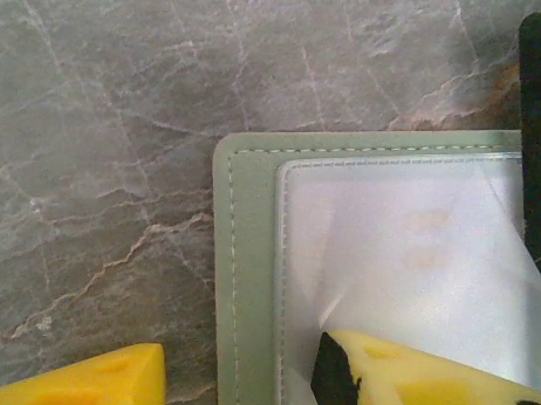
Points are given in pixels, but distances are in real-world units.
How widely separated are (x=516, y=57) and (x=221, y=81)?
0.061 meters

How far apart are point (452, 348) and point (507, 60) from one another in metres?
0.061

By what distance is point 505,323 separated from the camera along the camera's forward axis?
0.330 feet

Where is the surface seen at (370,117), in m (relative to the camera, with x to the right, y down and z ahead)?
(0.020, -0.017, 0.093)

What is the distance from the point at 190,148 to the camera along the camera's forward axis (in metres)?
0.087

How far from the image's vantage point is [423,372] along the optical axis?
7.4 centimetres

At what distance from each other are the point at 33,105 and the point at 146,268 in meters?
0.038

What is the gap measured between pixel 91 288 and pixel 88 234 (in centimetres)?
1.1

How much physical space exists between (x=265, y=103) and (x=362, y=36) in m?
0.023

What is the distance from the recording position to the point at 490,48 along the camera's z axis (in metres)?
0.094

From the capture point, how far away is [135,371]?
75mm

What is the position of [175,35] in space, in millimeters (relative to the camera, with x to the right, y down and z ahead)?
(-18, -31, 83)

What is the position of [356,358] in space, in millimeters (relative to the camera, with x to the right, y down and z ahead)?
(14, 26, 79)

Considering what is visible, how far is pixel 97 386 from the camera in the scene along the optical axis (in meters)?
0.070

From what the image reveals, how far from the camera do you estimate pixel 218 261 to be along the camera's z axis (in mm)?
93

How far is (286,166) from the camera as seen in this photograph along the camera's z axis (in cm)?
9.0

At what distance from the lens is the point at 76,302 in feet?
0.294

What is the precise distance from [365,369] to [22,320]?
6.6 centimetres
